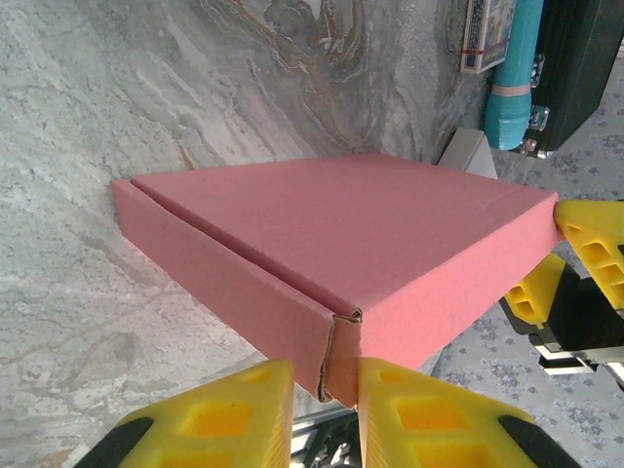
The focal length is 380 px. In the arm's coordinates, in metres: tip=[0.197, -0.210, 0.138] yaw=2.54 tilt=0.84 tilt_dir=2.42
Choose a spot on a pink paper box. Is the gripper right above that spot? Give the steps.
Pink paper box: pixel (334, 260)
Going straight down, the gripper lands at: (272, 341)
Gap right in the image ≈ 0.027 m
Gap up in the image ≈ 0.012 m
Image right, in the arm's axes = (cos(yaw), sin(yaw)) = (cos(2.54), sin(2.54)) = (-0.824, 0.566)
Image up, in the arm's axes = (-sin(yaw), cos(yaw)) = (-0.566, -0.824)
Move = gap right × image right + gap up × image up = 0.027 × (-0.824, 0.566) + 0.012 × (-0.566, -0.824) = (-0.029, 0.005) m
Goal = tip + move = (0.197, -0.210) + (-0.029, 0.005) = (0.168, -0.205) m
Length of the move = √((-0.029)² + 0.005²) = 0.029 m
Lined up (within 0.02 m)? 0.029 ≥ 0.02, so no
